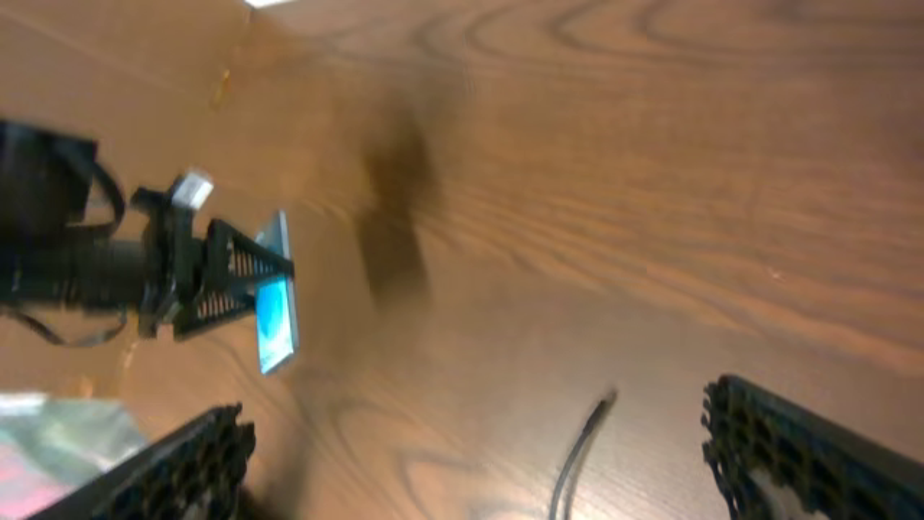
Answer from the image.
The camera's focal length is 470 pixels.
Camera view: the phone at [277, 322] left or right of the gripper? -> Left.
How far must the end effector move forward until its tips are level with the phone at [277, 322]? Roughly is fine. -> 28 cm.
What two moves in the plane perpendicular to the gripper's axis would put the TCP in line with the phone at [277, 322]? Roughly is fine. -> Left: 16 cm and down: 15 cm.
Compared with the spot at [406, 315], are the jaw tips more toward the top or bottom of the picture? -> Bottom.
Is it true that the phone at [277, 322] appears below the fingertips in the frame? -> No.
